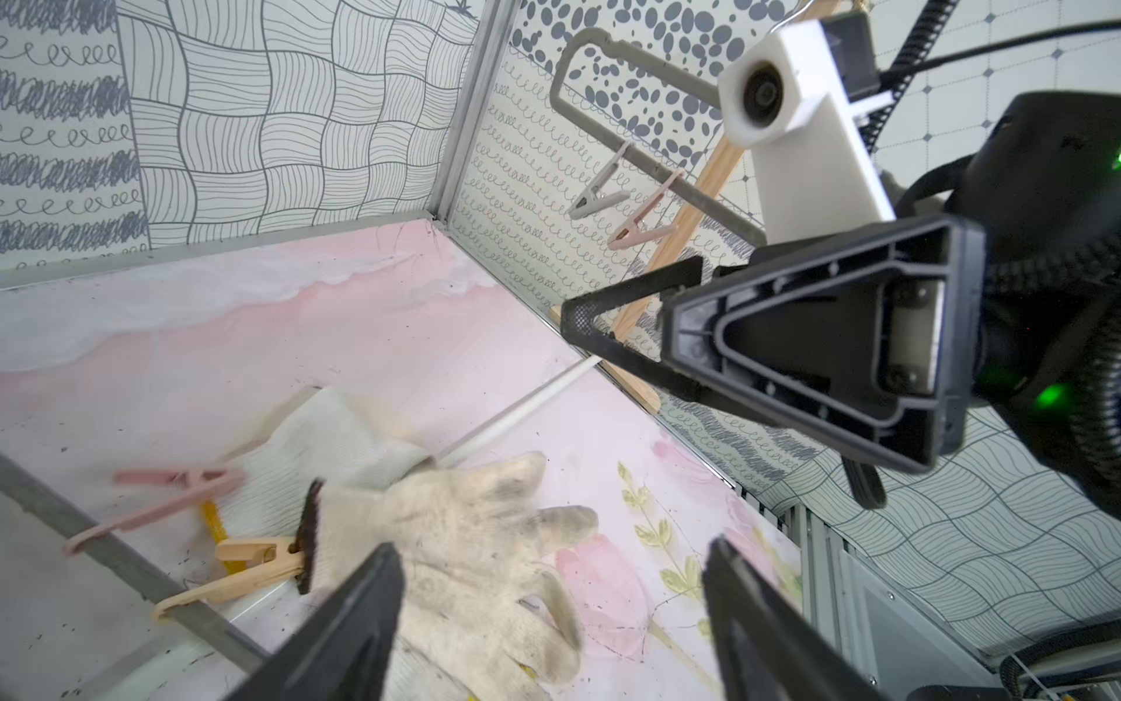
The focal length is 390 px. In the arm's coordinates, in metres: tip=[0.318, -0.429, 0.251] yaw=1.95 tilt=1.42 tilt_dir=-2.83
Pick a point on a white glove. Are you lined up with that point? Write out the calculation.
White glove: pixel (469, 536)
Where the gripper would land, going straight down: below the picture
Gap right in the picture ≈ 0.018 m
Gap up in the picture ≈ 0.098 m
Picture right, in the arm's axes = (cos(yaw), sin(yaw)) = (cos(1.95), sin(1.95)) = (-0.370, 0.929)
Picture up, in the arm's axes = (-sin(yaw), cos(yaw)) = (-0.929, -0.370)
Move = gap right × picture right + gap up × picture up = 0.018 × (-0.370, 0.929) + 0.098 × (-0.929, -0.370) = (-0.098, -0.020) m
Target = tip + move = (0.318, -0.429) + (-0.098, -0.020) = (0.220, -0.449) m
Distance to move = √((-0.098)² + (-0.020)²) = 0.100 m
Lined up (within 0.02 m)? 0.100 ≥ 0.02, so no
